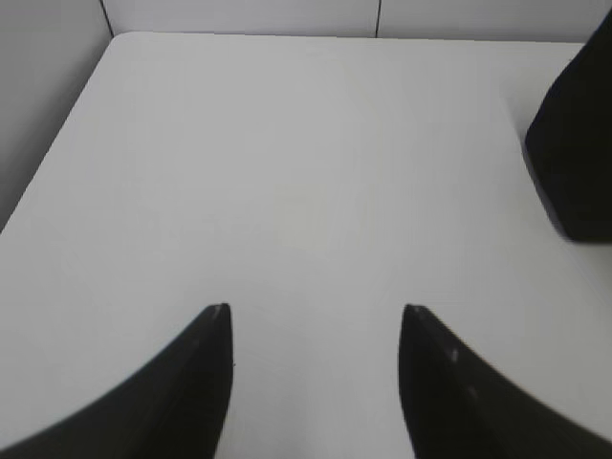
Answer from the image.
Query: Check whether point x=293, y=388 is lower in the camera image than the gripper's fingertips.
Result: yes
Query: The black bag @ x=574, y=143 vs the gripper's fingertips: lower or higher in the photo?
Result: higher
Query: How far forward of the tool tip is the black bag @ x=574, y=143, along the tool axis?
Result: 30.5cm
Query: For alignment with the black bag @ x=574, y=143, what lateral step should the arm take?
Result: 22.7cm to the right
